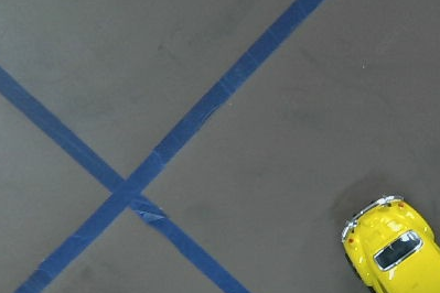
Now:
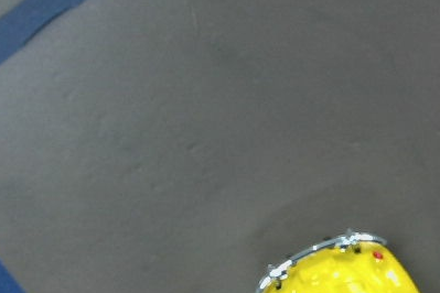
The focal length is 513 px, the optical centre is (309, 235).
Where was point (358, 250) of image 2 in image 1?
[390, 205]
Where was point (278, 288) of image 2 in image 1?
[353, 231]
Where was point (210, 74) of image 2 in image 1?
[296, 127]
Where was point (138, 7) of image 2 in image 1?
[254, 99]
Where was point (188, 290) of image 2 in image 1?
[302, 243]
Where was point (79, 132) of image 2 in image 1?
[233, 170]
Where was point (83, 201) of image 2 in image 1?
[240, 206]
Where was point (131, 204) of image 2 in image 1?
[266, 203]
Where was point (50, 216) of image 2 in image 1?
[224, 218]
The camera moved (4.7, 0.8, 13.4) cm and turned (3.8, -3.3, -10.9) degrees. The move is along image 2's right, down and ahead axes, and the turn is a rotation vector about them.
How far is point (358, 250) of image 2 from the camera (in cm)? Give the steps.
Match in image 1: (390, 205)
Lens distortion: small
Corrected for the turn = (390, 205) rotated by (-3.8, 3.3, 10.9) degrees = (421, 258)
Shift in x = 421 - 358 = 63 px
Pixels from centre = 421 - 309 = 112 px
Depth = (focal length * move right - pixels from centre * move ahead) / shift = (513 * 4.7 - 112 * 13.4) / 63 = (2411.1 - 1500.8) / 63 = 910.3 / 63 = 14.4 cm
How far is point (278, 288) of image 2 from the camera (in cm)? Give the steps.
Match in image 1: (353, 231)
Lens distortion: small
Corrected for the turn = (353, 231) rotated by (-3.8, 3.3, 10.9) degrees = (380, 276)
Shift in x = 380 - 278 = 102 px
Pixels from centre = 380 - 309 = 71 px
Depth = (focal length * move right - pixels from centre * move ahead) / shift = (513 * 4.7 - 71 * 13.4) / 102 = (2411.1 - 951.4) / 102 = 1459.7 / 102 = 14.3 cm
